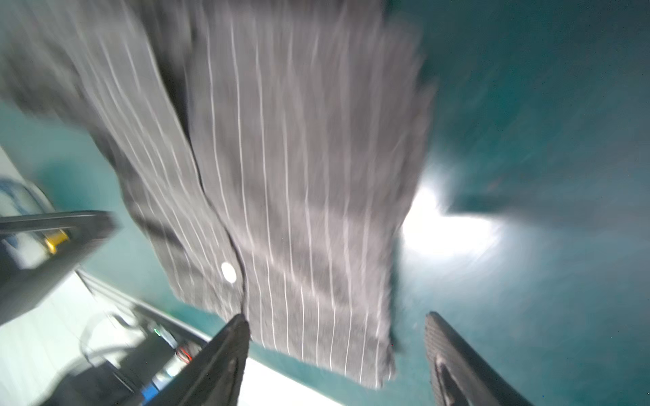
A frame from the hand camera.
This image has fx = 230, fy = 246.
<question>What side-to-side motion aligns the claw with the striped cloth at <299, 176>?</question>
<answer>Left by 0.017 m.</answer>
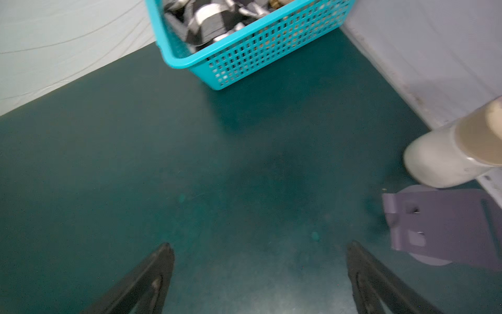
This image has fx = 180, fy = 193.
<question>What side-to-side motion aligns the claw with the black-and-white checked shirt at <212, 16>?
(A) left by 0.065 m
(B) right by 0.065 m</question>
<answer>A</answer>
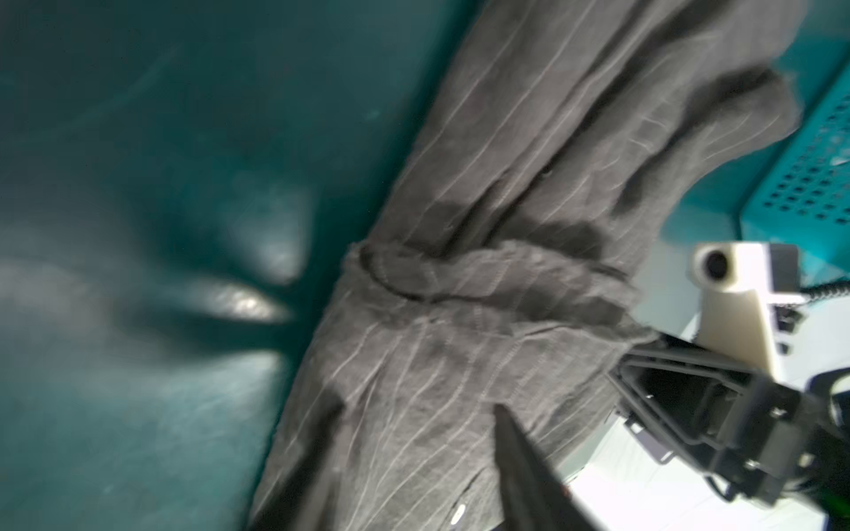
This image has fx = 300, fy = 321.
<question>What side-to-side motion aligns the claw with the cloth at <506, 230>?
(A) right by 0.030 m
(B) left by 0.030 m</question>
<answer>A</answer>
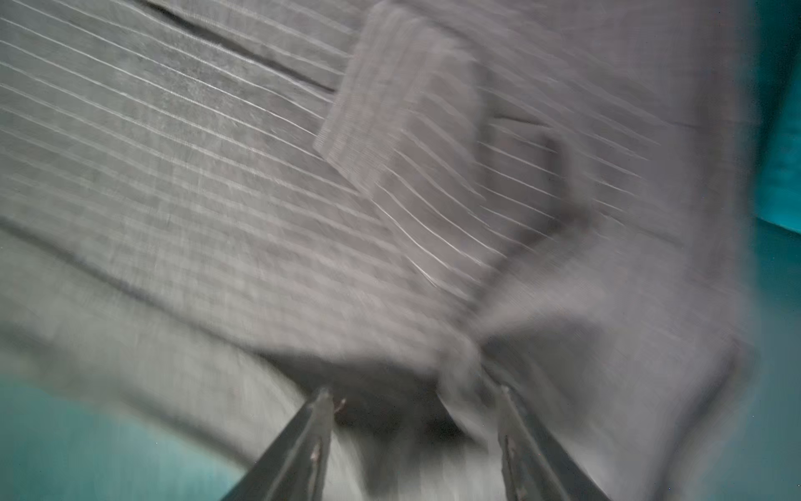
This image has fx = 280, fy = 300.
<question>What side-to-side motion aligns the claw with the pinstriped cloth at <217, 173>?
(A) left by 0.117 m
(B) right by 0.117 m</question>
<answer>A</answer>
